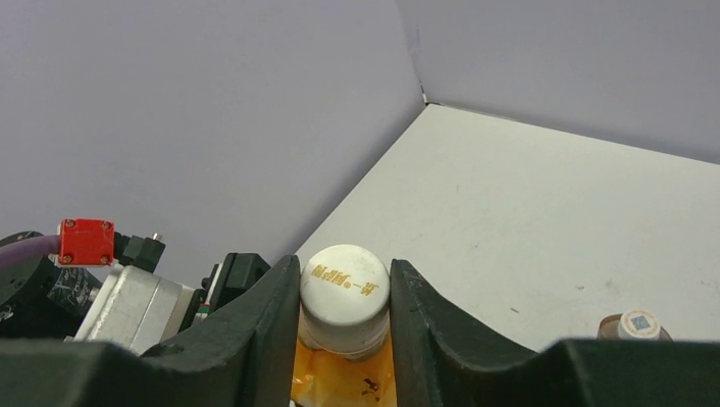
### From where this photo was taken, how far away is the spot at (493, 6)? Reply in plain English.
The z-distance from the camera to the spot at (493, 6) is 709 mm.

### In terms of distance to the camera, which is greater: the spot at (114, 111) or the spot at (669, 79)? Reply in plain English.
Of the spot at (114, 111) and the spot at (669, 79), the one sitting further away is the spot at (669, 79).

### At what distance from the camera does the spot at (321, 142) appear? Reply in plain English.
The estimated depth of the spot at (321, 142) from the camera is 802 mm.

